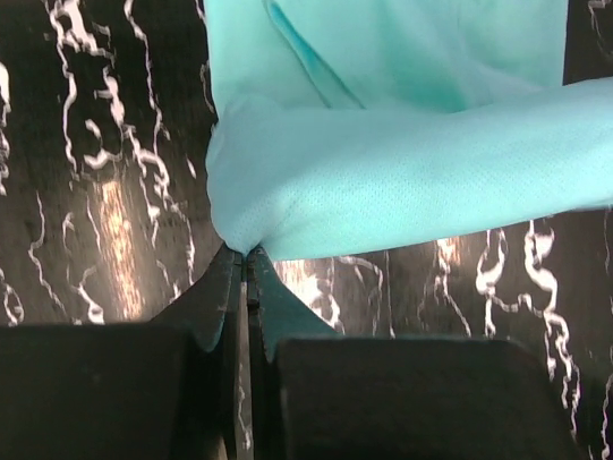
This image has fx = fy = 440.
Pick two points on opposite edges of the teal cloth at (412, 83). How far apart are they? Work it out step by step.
Physical span ~ 23.9 cm
Endpoints: (212, 92), (561, 78)
Span in the image = sqrt((561 - 212)**2 + (92 - 78)**2) = 349 px
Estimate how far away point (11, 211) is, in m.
0.293
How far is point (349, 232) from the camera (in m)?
0.148
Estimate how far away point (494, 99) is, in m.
0.274
